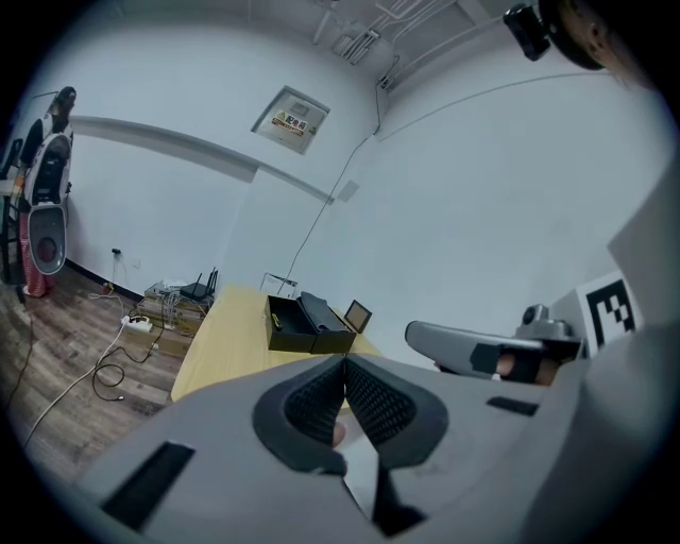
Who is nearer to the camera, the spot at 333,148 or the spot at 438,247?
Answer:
The spot at 438,247.
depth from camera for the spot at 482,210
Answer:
41.6 centimeters.
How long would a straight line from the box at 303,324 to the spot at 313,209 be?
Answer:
103.9 centimeters.
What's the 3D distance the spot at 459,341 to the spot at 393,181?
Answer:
99.3 centimeters.
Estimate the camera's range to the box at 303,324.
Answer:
53.0 centimeters.
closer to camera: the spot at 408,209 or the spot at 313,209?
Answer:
The spot at 408,209.
